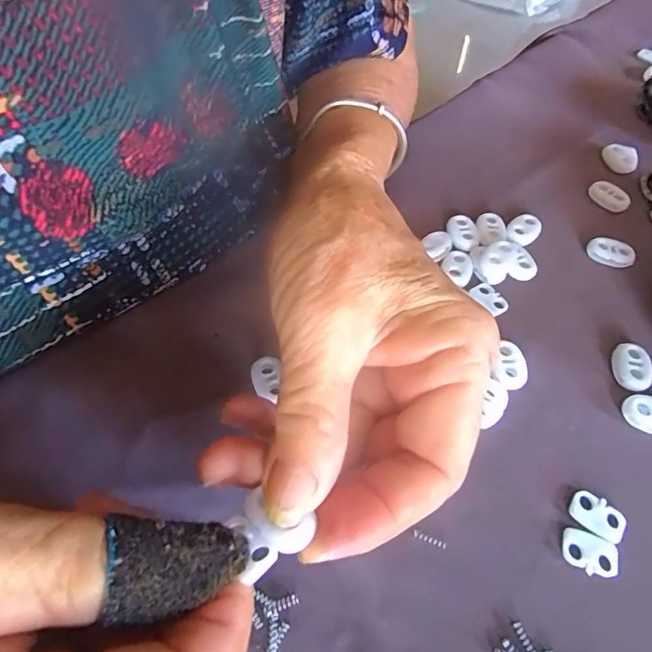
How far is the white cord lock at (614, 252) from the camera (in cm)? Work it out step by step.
Edges: (586, 246), (635, 260)
Physical size ≈ 2.6 cm
Size in pixels = sqrt((635 - 586)^2 + (260 - 246)^2) = 51 px
Focal length ≈ 460 px
Depth = focal length * physical size / size in pixels = 460 * 2.6 / 51 = 23.5 cm
